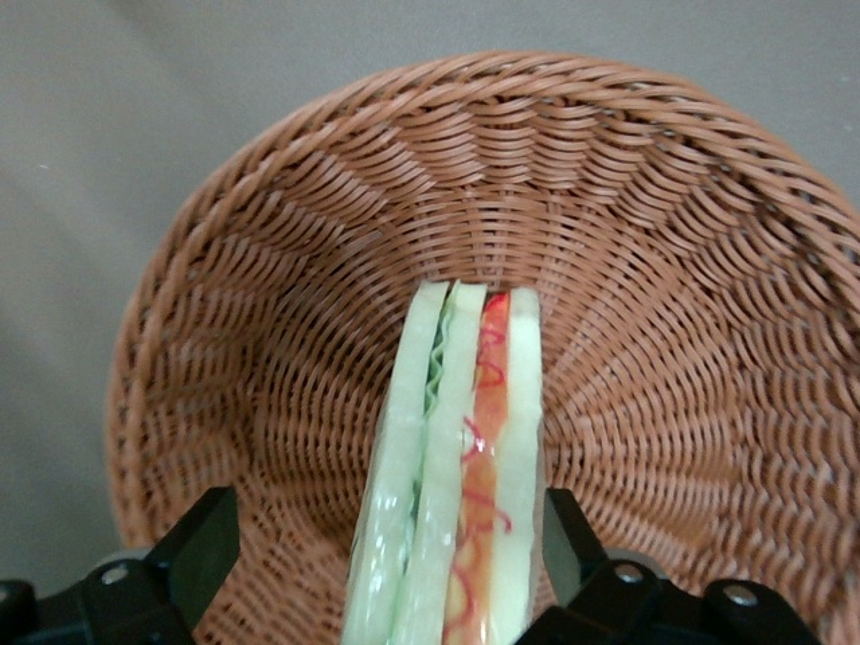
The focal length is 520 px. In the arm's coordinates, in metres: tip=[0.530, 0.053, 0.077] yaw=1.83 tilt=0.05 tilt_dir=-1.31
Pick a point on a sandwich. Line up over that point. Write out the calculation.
Sandwich: at (449, 470)
Where the gripper would land: (395, 496)
Offset right in the picture: about 0.017 m
Offset up in the picture: about 0.009 m
Picture right, in the arm's axes = (cos(yaw), sin(yaw)) = (cos(1.83), sin(1.83)) = (-0.256, 0.967)
Picture up, in the arm's axes = (-sin(yaw), cos(yaw)) = (-0.967, -0.256)
Move = offset right * picture right + offset up * picture up = 0.017 * (-0.256, 0.967) + 0.009 * (-0.967, -0.256) = (-0.013, 0.014) m
Goal = tip + move = (0.530, 0.053) + (-0.013, 0.014) = (0.517, 0.067) m
Distance to move = sqrt((-0.013)^2 + 0.014^2) = 0.019 m
Already lined up (within 0.02 m)? 0.019 < 0.02, so yes
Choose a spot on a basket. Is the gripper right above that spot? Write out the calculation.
Basket: at (269, 350)
Where the gripper would land: (395, 496)
Offset right in the picture: about -0.064 m
Offset up in the picture: about 0.031 m
Picture right, in the arm's axes = (cos(yaw), sin(yaw)) = (cos(1.83), sin(1.83)) = (-0.256, 0.967)
Picture up, in the arm's axes = (-sin(yaw), cos(yaw)) = (-0.967, -0.256)
Move = offset right * picture right + offset up * picture up = -0.064 * (-0.256, 0.967) + 0.031 * (-0.967, -0.256) = (-0.014, -0.070) m
Goal = tip + move = (0.530, 0.053) + (-0.014, -0.070) = (0.516, -0.017) m
Distance to move = sqrt((-0.014)^2 + (-0.070)^2) = 0.071 m
Lined up (within 0.02 m)? 0.071 >= 0.02, so no
